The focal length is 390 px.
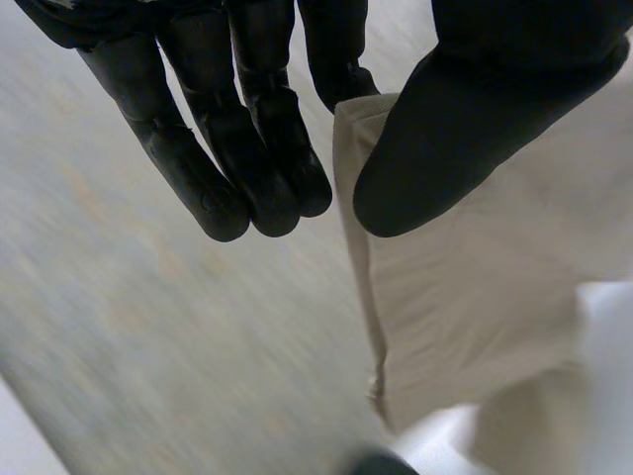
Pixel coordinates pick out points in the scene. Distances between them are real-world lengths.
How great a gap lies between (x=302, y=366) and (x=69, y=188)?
42.8 cm

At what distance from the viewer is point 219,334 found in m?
0.566

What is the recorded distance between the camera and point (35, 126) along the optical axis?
559 mm

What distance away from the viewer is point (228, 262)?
0.576 metres

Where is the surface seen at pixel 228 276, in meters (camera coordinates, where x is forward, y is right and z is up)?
(0.574, -0.131, -0.053)

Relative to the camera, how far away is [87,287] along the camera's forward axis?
547 millimetres

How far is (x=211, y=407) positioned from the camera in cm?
56.2

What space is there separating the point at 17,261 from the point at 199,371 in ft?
0.968

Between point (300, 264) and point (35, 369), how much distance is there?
1.283ft

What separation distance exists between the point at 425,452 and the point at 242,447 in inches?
10.34

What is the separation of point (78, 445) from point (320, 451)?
1.120 feet

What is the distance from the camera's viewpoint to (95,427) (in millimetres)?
535

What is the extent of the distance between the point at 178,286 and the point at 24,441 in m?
0.280

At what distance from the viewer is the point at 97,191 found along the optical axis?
1.847 ft

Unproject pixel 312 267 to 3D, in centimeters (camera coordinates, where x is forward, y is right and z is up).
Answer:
(59.3, -0.8, -4.1)

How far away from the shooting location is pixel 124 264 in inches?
21.95

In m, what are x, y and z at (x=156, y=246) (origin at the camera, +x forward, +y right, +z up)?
(0.566, -0.235, -0.009)

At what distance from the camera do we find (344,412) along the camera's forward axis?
0.593 m
